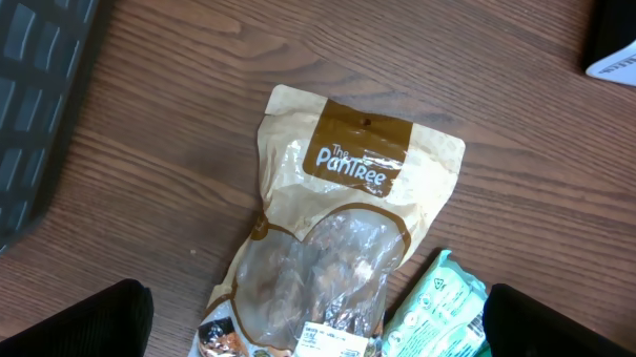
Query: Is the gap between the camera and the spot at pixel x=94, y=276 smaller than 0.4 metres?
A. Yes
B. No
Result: A
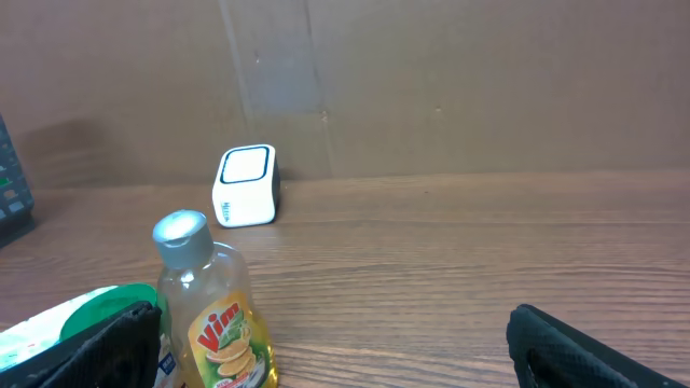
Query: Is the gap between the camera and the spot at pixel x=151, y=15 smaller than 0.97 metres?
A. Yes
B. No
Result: A
